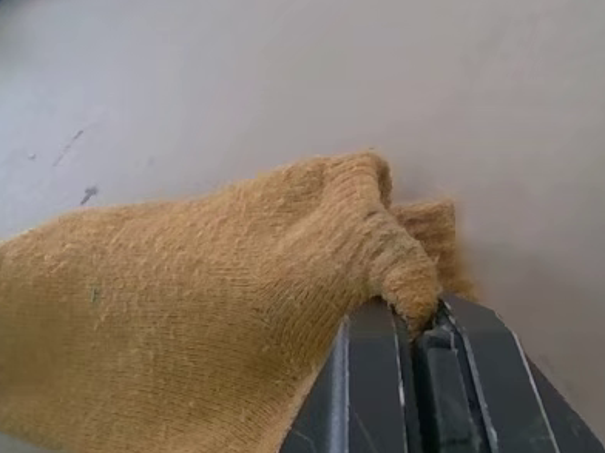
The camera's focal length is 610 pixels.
[INFO] more distant: the spot at 426,365 or the spot at 331,113: spot at 331,113
[INFO] camera-to-spot at 207,244 distance (centimetres): 13
[INFO] estimated depth of the spot at 355,369 (centimetres): 7
[INFO] the spot at 436,54 z-depth (centimetres): 19
[INFO] measured depth of the spot at 604,3 (centimetres): 17
[INFO] 3D distance between the spot at 426,365 and the spot at 436,54 (centimetres): 14
